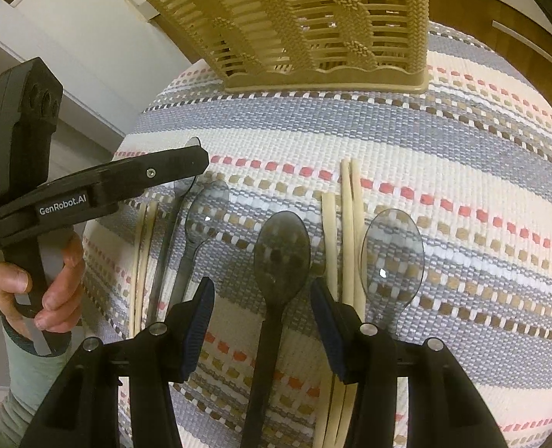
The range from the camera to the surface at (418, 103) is 132 millimetres.
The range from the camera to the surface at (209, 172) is 180 millimetres.
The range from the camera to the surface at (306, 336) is 122 millimetres.
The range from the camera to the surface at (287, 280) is 135 millimetres.
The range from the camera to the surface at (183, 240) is 172 millimetres.
